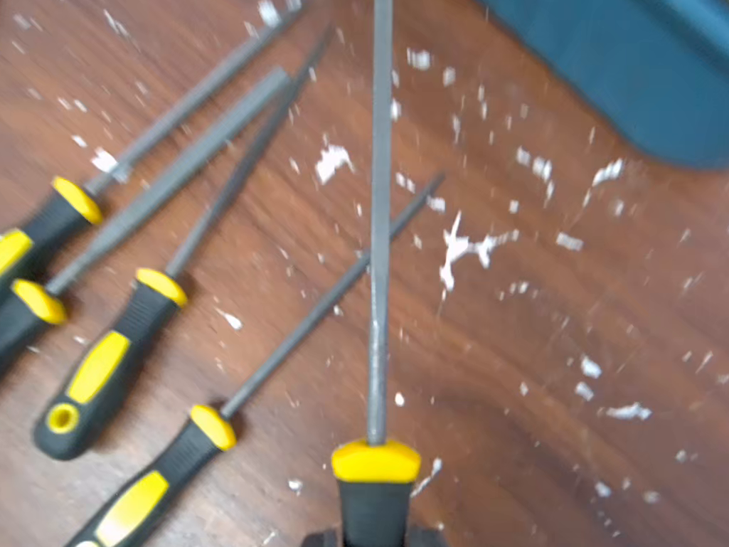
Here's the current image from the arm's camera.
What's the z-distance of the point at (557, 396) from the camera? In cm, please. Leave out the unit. 17.2
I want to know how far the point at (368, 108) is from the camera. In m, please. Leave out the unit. 0.200
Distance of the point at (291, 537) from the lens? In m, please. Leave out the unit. 0.155
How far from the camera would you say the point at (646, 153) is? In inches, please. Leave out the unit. 7.7
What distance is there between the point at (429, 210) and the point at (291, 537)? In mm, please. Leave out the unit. 120
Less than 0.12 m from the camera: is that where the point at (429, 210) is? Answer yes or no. No.
